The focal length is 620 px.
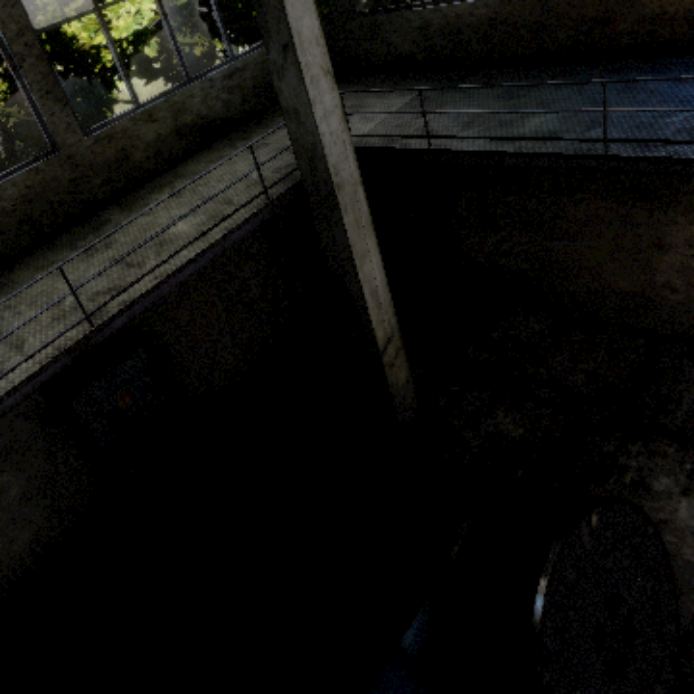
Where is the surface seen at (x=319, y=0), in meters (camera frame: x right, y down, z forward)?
(-0.47, -5.51, 9.14)

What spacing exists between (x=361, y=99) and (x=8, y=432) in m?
6.57

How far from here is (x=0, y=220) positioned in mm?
6754

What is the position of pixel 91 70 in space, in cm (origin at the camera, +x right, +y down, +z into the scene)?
(-492, -532, 1084)

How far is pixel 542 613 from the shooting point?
4.76 meters

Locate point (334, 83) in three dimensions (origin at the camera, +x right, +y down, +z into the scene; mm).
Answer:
(-155, -2812, 6239)

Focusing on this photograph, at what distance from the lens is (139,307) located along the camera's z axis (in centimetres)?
581

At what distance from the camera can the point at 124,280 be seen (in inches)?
235

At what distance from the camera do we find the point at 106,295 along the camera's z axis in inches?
229

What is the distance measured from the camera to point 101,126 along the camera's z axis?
293 inches

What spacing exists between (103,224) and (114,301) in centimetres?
214

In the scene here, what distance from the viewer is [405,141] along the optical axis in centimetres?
701

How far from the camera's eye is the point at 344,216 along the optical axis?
22.6ft

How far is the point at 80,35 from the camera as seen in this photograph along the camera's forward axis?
11489 mm
